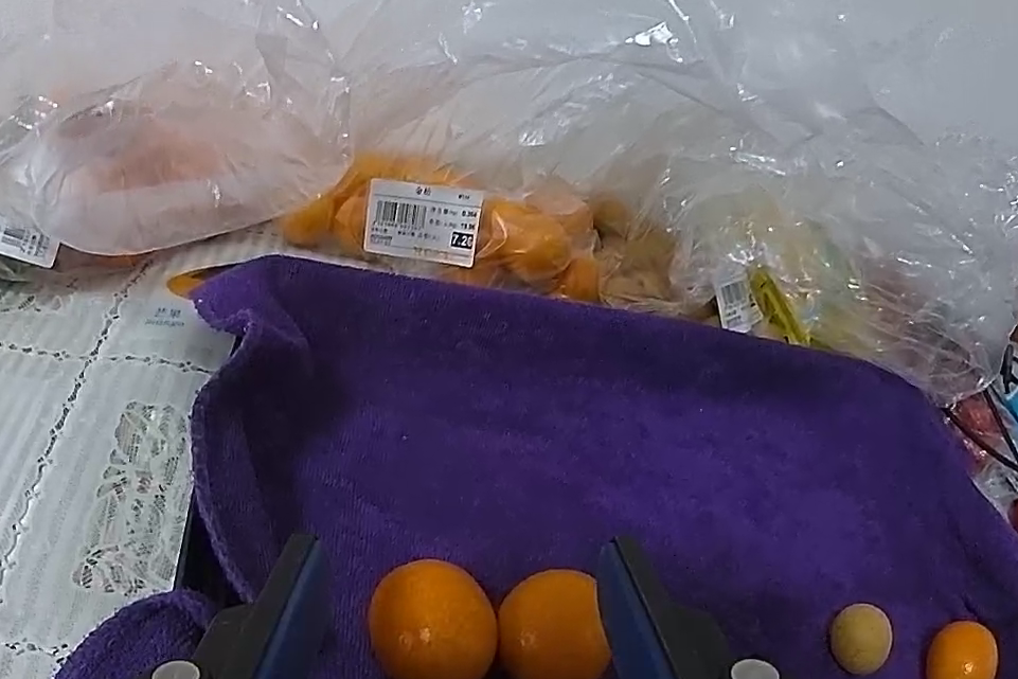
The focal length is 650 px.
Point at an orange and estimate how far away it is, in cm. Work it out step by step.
Location: (430, 613)
Opposite edges: (373, 648), (492, 608)
Span in the image = √((492 - 373)² + (648 - 608)²) = 126 px
True span ≈ 3.1 cm
Depth = focal length · true span / span in the image = 650 · 3.1 / 126 = 16.0 cm
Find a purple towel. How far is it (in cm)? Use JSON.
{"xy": [395, 417], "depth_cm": 23.6}
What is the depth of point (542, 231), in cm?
30.6
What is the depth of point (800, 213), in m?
0.27
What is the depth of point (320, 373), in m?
0.23
